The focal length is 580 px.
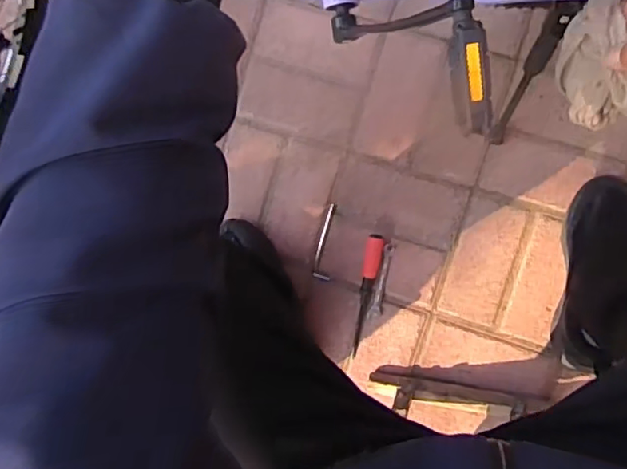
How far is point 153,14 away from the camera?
11.21 inches

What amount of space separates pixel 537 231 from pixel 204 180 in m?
0.682

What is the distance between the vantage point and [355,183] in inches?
35.79

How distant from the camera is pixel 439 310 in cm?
89.0

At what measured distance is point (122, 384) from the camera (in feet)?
0.825

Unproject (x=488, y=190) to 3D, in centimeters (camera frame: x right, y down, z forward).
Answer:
(26.6, -6.7, 87.7)

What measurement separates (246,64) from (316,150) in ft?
0.597

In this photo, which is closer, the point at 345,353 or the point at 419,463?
the point at 419,463

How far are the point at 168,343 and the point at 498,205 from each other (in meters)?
0.705

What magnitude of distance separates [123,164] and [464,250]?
27.15 inches

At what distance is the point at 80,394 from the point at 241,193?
2.344 ft

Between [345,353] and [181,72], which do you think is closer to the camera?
[181,72]

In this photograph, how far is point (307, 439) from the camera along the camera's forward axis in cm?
48.4

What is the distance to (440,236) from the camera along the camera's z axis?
89.1 centimetres

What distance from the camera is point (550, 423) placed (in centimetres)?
54.0

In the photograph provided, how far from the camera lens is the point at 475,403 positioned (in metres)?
0.866

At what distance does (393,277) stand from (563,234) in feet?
0.859

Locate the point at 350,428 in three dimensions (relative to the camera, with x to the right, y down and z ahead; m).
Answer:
(0.032, 0.169, 0.499)

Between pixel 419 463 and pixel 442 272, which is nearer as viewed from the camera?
pixel 419 463

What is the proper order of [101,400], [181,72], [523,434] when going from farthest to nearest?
1. [523,434]
2. [181,72]
3. [101,400]

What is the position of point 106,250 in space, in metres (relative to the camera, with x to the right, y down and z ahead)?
(-0.095, 0.007, 0.269)

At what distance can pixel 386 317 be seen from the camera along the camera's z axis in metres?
0.903

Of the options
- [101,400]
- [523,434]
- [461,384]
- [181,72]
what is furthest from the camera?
[461,384]
